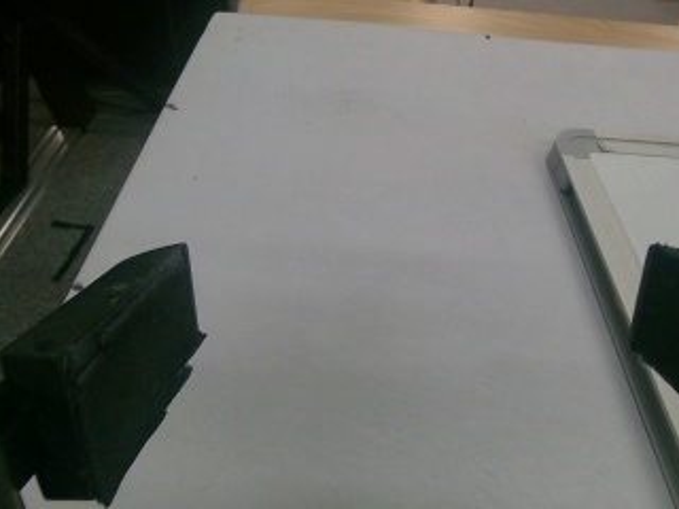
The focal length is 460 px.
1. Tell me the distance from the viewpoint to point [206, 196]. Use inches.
8.4 in
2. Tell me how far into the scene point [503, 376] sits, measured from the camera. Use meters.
0.162 m
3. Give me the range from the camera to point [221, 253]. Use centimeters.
19.2 cm
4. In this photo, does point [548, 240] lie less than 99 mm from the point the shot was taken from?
no
